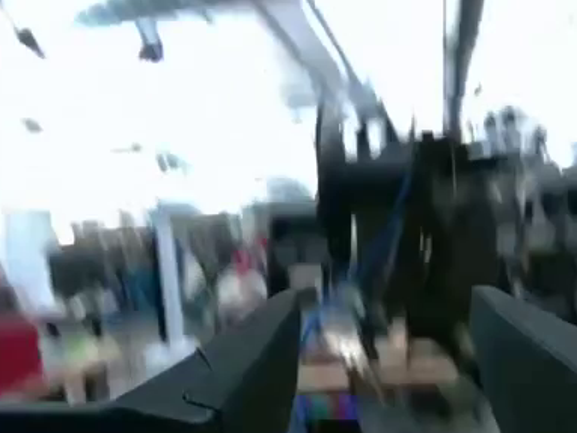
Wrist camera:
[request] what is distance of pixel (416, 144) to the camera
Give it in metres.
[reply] Around 0.273 m
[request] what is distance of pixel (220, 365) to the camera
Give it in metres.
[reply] Around 0.070 m
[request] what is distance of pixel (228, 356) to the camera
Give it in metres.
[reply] Around 0.073 m
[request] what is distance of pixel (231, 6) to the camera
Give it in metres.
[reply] Around 2.565 m
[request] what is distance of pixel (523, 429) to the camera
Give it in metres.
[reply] Around 0.078 m
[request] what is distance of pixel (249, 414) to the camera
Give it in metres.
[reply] Around 0.064 m
